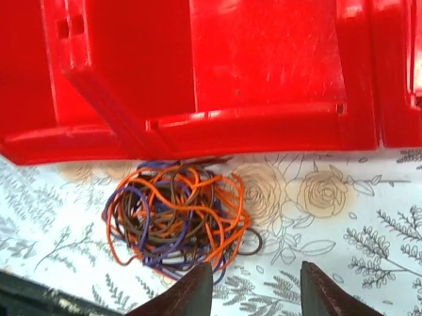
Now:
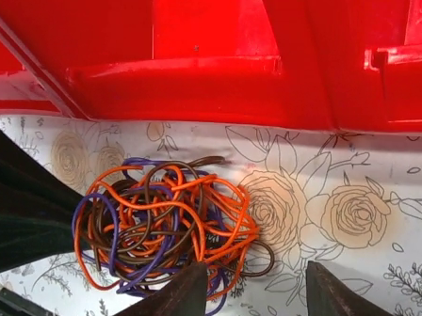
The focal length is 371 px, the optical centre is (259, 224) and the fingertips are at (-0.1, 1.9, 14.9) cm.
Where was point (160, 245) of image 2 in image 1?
[179, 229]
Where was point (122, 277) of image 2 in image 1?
[148, 254]
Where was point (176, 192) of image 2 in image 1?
[194, 189]
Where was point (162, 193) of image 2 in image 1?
[178, 187]
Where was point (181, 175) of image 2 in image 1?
[197, 175]
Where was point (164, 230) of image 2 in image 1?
[182, 217]
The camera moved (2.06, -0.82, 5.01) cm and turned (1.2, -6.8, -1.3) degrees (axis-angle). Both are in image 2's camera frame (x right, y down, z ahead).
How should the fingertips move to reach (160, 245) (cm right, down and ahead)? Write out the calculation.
In image 1: (179, 229)
Lens distortion: small
Corrected for the turn = (179, 229) rotated by (-1.2, 6.8, 1.3) degrees = (224, 235)
Shift in x = 224 - 160 = 64 px
Pixels from centre = 224 - 259 = -35 px
Depth = (focal length * move right - pixels from centre * move ahead) / shift = (371 * 2.06 - (-35) * 5.01) / 64 = (764.26 - (-175.35)) / 64 = 939.61 / 64 = 14.7 cm
Right of the camera = (x - centre x) * depth / focal length = (160 - 259) * 14.7 / 371 = -3.9 cm
Down from the camera = (y - centre y) * depth / focal length = (245 - 224) * 14.7 / 371 = 0.8 cm
From the fingertips = (right, down, depth) - fingertips = (-3.9, 0.8, 14.7) - (-0.1, 1.9, 14.9) = (-3.8, -1.1, -0.2) cm
Would the fingertips close on that exact spot? maybe
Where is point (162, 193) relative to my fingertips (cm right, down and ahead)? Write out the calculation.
In image 1: (178, 187)
Lens distortion: small
Corrected for the turn = (178, 187) rotated by (-1.2, 6.8, 1.3) degrees = (224, 194)
Shift in x = 224 - 162 = 62 px
Pixels from centre = 224 - 259 = -35 px
Depth = (focal length * move right - pixels from centre * move ahead) / shift = (371 * 2.06 - (-35) * 5.01) / 62 = (764.26 - (-175.35)) / 62 = 939.61 / 62 = 15.2 cm
Right of the camera = (x - centre x) * depth / focal length = (162 - 259) * 15.2 / 371 = -4.0 cm
Down from the camera = (y - centre y) * depth / focal length = (193 - 224) * 15.2 / 371 = -1.3 cm
From the fingertips = (right, down, depth) - fingertips = (-4.0, -1.3, 15.2) - (-0.1, 1.9, 14.9) = (-3.9, -3.2, 0.3) cm
Would the fingertips close on that exact spot? no
